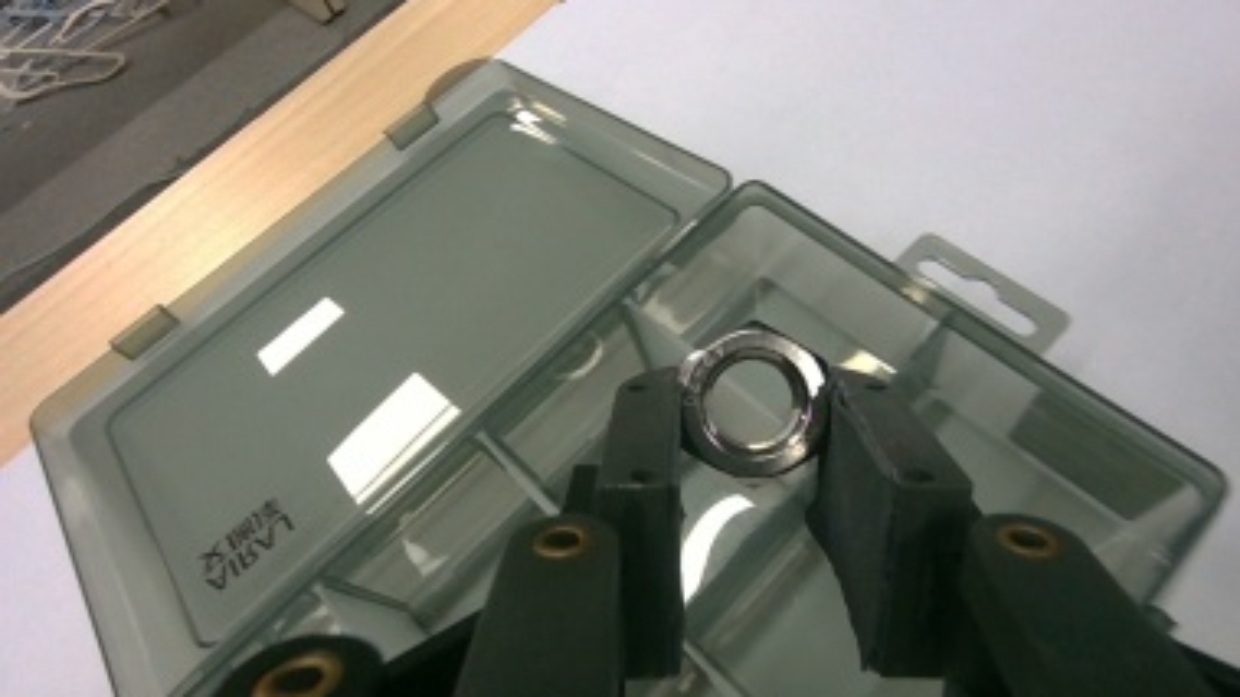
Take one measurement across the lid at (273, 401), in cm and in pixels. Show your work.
Actual span ≈ 20.1 cm
Endpoints: (81, 580), (591, 109)
Span in the image = sqrt((591 - 81)^2 + (580 - 109)^2) = 694 px
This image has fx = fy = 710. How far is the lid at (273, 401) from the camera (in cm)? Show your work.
Distance from the camera = focal length * actual span / span in the image = 710 * 20.1 / 694 = 20.6 cm
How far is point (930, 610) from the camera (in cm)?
6.8
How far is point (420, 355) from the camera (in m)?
0.226
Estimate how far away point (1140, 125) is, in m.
0.231
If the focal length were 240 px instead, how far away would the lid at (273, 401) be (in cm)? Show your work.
Distance from the camera = focal length * actual span / span in the image = 240 * 20.1 / 694 = 7.0 cm
